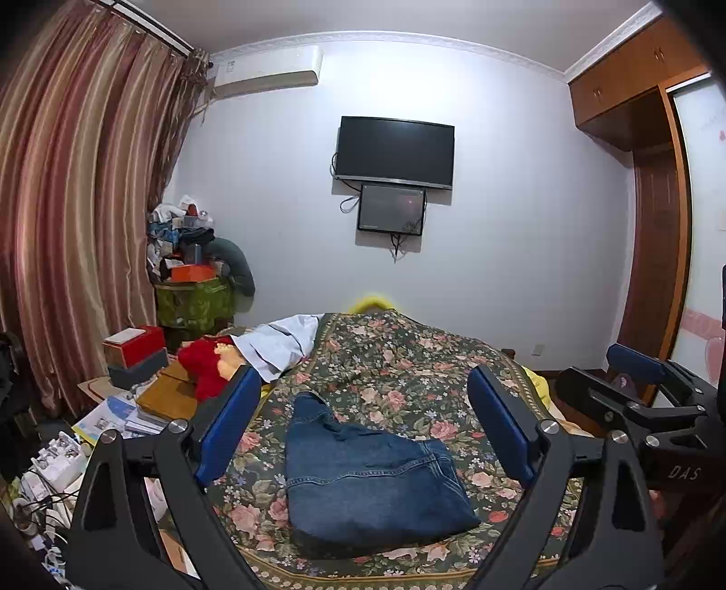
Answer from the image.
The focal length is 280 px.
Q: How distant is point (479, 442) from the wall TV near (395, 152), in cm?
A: 161.5cm
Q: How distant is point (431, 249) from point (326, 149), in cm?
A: 95.8cm
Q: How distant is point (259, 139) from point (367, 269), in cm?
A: 123.0cm
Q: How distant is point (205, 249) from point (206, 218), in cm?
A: 23.8cm
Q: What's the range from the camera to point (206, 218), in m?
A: 1.587m
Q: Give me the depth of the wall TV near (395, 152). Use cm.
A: 158.0cm
